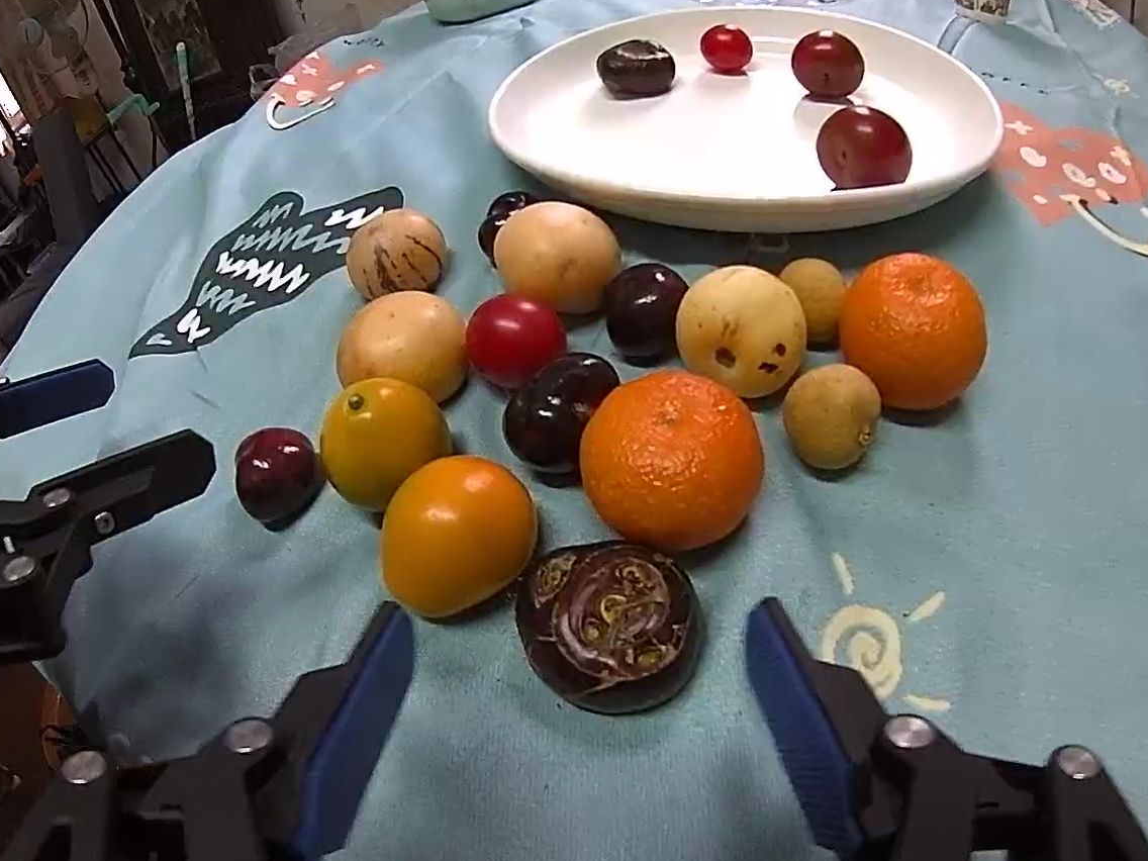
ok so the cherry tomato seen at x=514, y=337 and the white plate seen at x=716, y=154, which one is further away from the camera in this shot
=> white plate
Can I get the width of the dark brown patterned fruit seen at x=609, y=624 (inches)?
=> 1.6
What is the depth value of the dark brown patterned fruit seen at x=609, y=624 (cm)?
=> 13.1
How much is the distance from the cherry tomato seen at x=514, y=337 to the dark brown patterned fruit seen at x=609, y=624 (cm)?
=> 9.4
